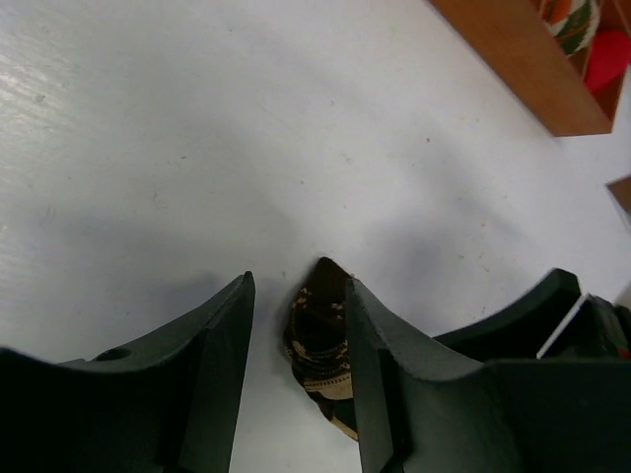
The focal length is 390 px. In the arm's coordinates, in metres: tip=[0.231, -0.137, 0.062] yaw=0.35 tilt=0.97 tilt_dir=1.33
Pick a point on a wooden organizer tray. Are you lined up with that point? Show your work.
Wooden organizer tray: pixel (507, 32)
Where the gripper would land, going straight down: (235, 263)
Offset right in the image ~ 0.186 m
Offset up in the image ~ 0.144 m
Image right, in the arm's axes = (cos(yaw), sin(yaw)) = (cos(0.35), sin(0.35)) = (0.939, 0.343)
Image up, in the arm's axes = (-sin(yaw), cos(yaw)) = (-0.343, 0.939)
Move = offset right * image right + offset up * image up = 0.186 * (0.939, 0.343) + 0.144 * (-0.343, 0.939) = (0.125, 0.199) m
Target = tip + move = (0.231, -0.137) + (0.125, 0.199) = (0.356, 0.062) m
Length of the move = sqrt(0.125**2 + 0.199**2) = 0.235 m
Lined up (within 0.02 m)? 0.235 >= 0.02, so no
